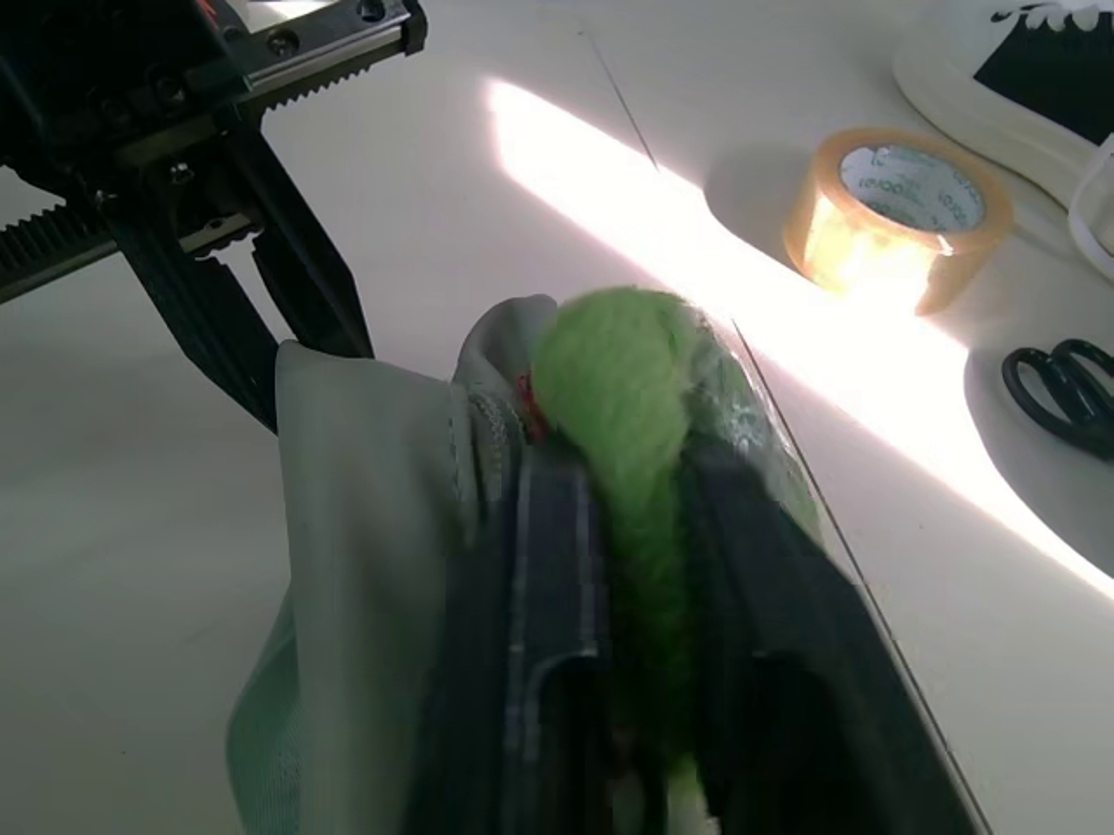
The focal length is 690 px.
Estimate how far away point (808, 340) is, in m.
0.339
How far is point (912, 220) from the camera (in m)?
0.369
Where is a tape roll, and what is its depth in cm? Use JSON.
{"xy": [872, 227], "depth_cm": 32.9}
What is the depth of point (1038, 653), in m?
0.253
